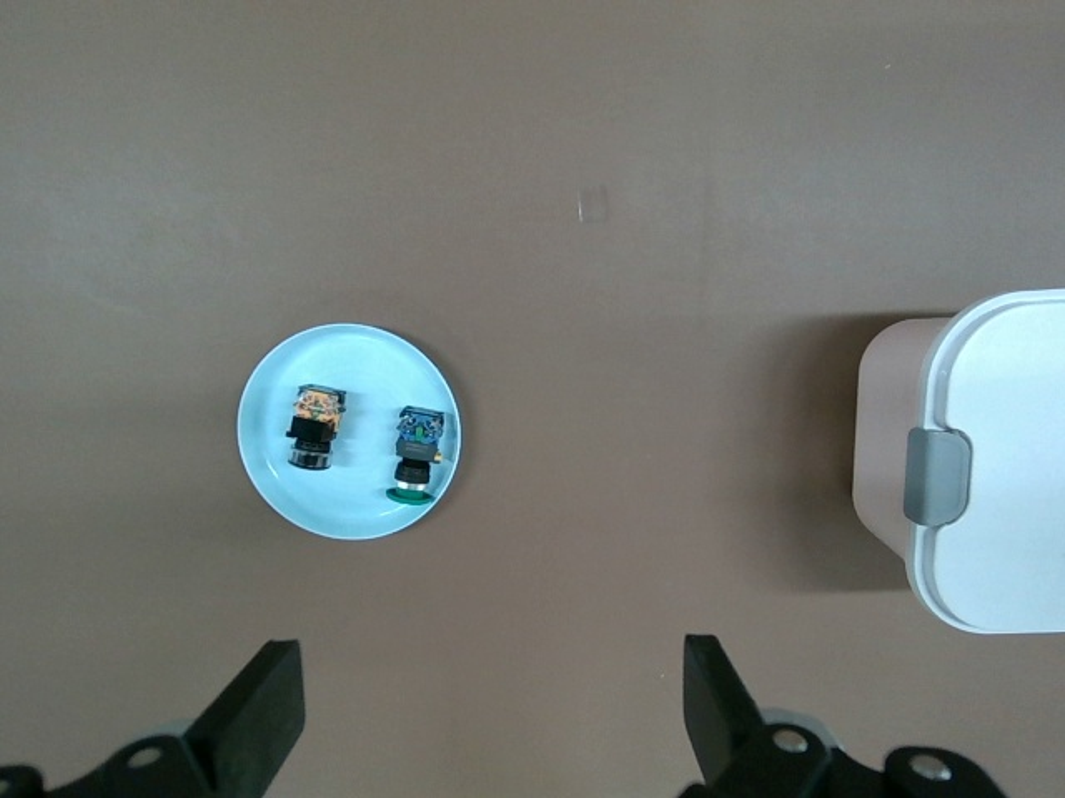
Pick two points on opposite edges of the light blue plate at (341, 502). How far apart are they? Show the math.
Actual size ≈ 18.3 cm
Edges: (349, 325), (349, 539)
Apparent size = 539 - 325 = 214 px
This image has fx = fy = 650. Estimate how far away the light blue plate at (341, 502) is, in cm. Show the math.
Distance = focal length × actual size / apparent size = 650 × 18.3 / 214 = 55.6 cm
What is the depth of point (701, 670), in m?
0.132
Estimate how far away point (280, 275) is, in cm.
53.0
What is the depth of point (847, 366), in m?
0.560
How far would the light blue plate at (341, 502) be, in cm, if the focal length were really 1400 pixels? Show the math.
Distance = focal length × actual size / apparent size = 1400 × 18.3 / 214 = 119.7 cm
